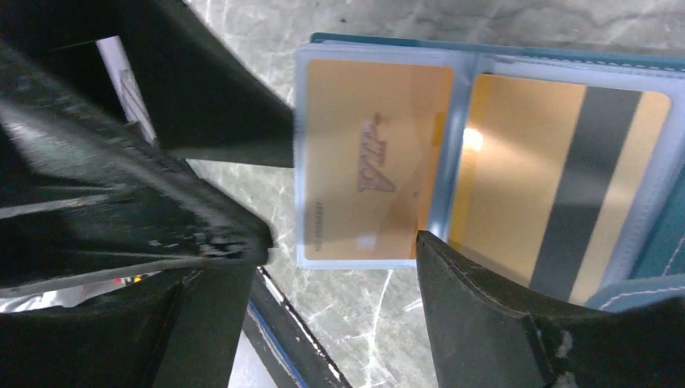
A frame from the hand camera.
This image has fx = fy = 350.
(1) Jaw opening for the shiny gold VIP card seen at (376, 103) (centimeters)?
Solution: 4.8 centimeters, roughly.
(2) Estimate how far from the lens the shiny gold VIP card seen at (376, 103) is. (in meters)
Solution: The depth is 0.124 meters.
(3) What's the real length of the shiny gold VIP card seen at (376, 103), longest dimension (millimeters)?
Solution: Roughly 80 millimeters.
